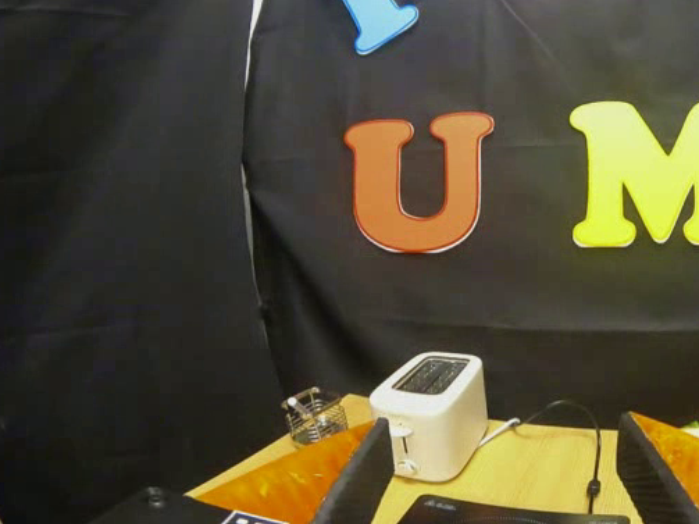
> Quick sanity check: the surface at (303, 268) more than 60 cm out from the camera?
Yes
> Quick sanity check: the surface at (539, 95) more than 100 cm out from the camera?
No
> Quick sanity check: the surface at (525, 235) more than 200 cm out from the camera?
No
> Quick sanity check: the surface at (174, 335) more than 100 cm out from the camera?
No
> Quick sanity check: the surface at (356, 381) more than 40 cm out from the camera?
Yes
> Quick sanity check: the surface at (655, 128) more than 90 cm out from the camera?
No
